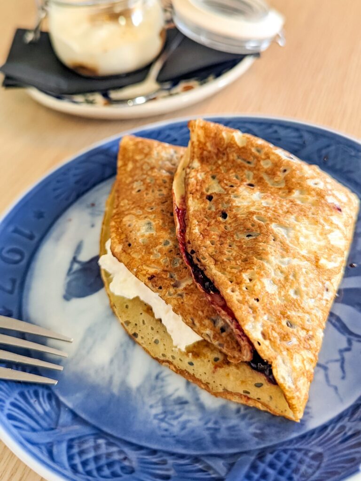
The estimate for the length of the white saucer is 5 inches.
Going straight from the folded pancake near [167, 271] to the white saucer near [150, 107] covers 5 inches.
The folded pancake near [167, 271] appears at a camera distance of 11 inches.
